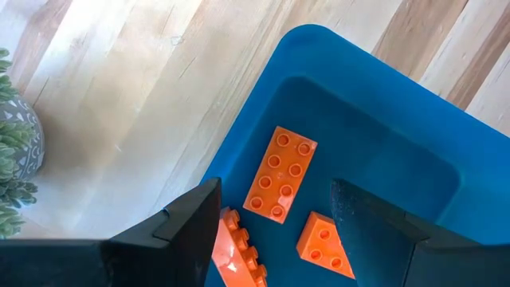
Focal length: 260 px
In the frame, is the blue tray at <398, 151> to the right or to the left of the long orange block at <280, 173>?
Right.
So the gripper opens to 20 mm. Is the long orange block at <280, 173> too wide for it?
Yes.
With respect to the image's vertical axis, is the smaller orange block at <323, 245> displaced down or up from the long orange block at <280, 173>?
Down.
